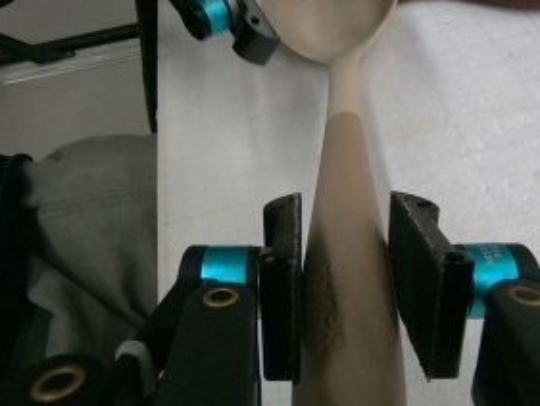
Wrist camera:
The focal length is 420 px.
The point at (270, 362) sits 2.9 in from the camera.
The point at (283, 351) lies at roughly 2.9 in from the camera.
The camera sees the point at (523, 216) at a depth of 7.5 in.
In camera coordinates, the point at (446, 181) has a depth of 8.2 in.
